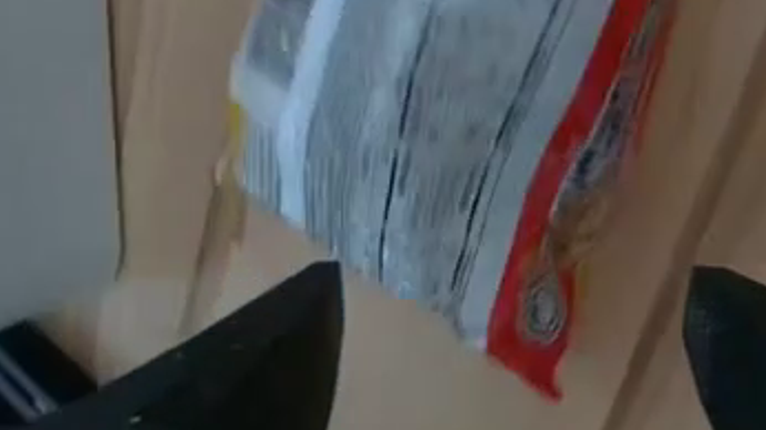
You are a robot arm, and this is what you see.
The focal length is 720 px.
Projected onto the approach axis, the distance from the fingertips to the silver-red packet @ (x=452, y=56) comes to 4.1cm.
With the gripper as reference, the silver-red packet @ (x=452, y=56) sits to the left.
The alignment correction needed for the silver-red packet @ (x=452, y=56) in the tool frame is 1.1cm to the left and 2.9cm up.
